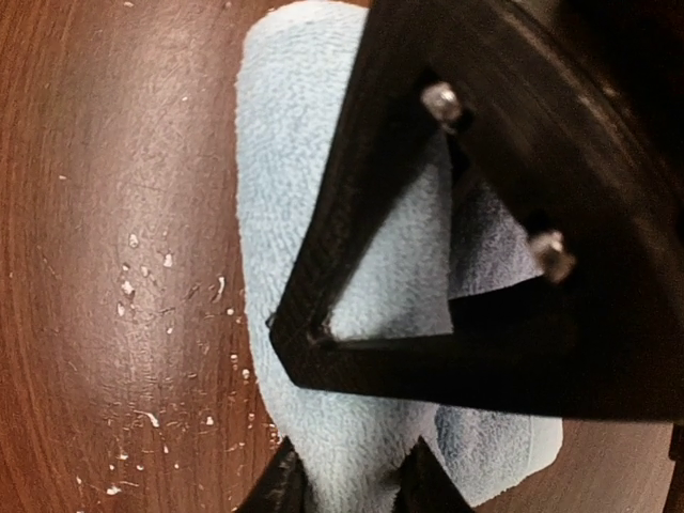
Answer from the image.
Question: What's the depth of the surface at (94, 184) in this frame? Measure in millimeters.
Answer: 96mm.

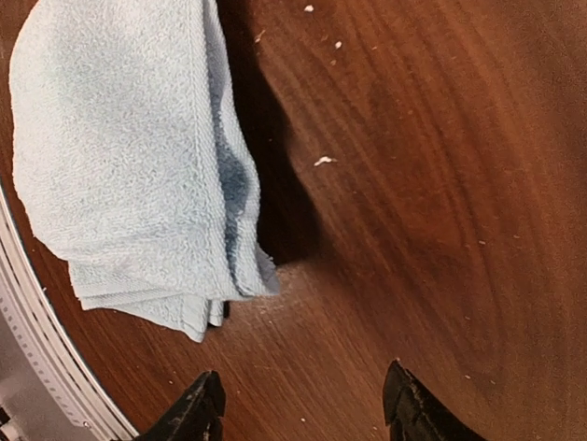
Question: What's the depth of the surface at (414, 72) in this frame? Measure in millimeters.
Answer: 110mm.

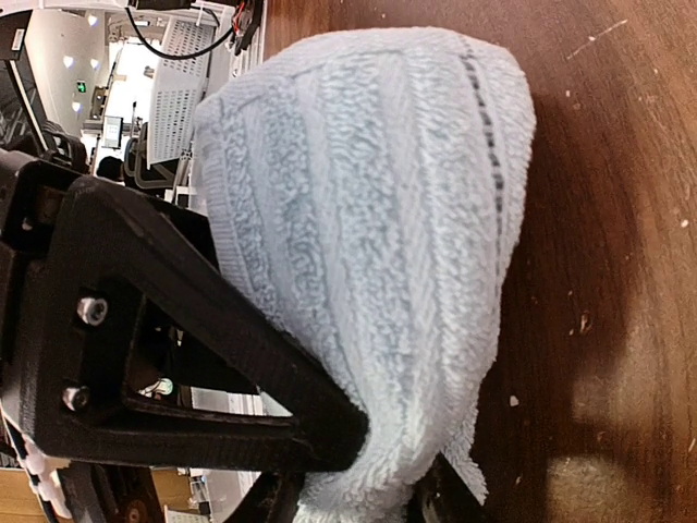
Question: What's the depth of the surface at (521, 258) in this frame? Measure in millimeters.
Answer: 83mm.

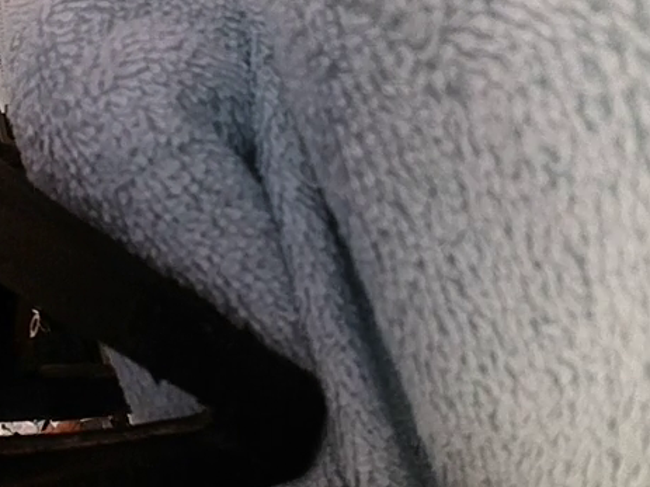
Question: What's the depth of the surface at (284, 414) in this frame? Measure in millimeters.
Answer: 62mm.

